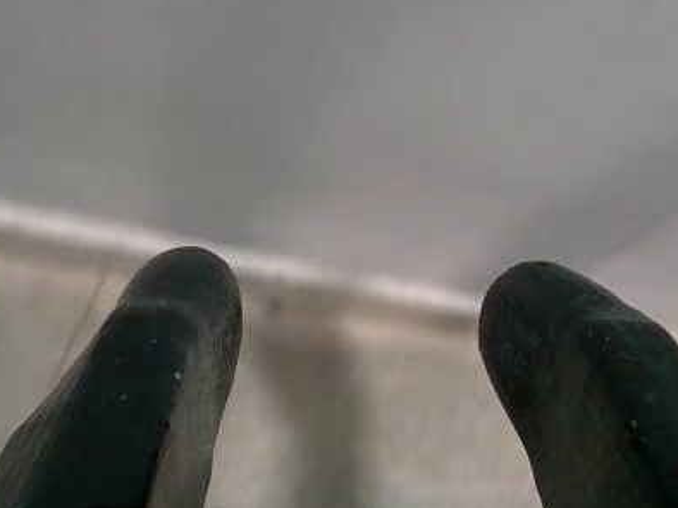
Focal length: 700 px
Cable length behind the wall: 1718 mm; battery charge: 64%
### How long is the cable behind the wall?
The cable behind the wall is 1718 mm long.

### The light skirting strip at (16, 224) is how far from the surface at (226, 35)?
About 34.7 cm.

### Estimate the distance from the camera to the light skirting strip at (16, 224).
About 58.0 cm.

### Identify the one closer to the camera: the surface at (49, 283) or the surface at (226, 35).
The surface at (226, 35).

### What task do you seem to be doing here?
No clear task is visible, as the gripper is open and empty in front of plain surfaces.

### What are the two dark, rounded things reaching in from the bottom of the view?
Your gripper's fingers

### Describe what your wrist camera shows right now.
Two dark, rounded gripper fingers reach in from the bottom left and bottom right, with nothing held between them. Behind them is a blurry, plain grey surface above a beige one, separated by a pale strip that slopes down to the right. A soft dark shadow falls on the beige area between the fingers.

